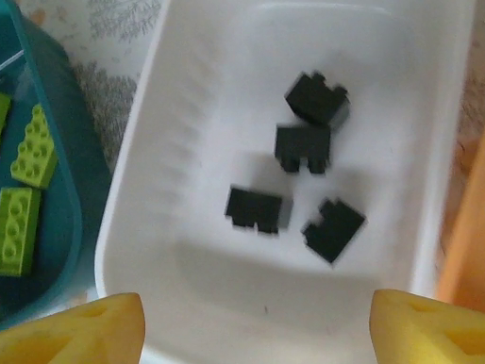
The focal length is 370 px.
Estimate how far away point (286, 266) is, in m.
0.231
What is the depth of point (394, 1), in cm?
21.9
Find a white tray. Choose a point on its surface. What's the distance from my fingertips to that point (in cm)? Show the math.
Where the fingertips would meet: pixel (257, 309), depth ≈ 9.3 cm
White tray: pixel (137, 226), depth ≈ 21.9 cm
Ahead = object depth - fingertip depth = 21.9 - 9.3 = 12.6 cm
Right of the fingertips ≈ -7.0 cm
Down from the fingertips ≈ -0.1 cm
Total distance = sqrt(ahead^2 + right^2 + down^2) = sqrt(12.6^2 + (-7.0)^2 + (-0.1)^2) = 14.4 cm
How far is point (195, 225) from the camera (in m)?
0.252
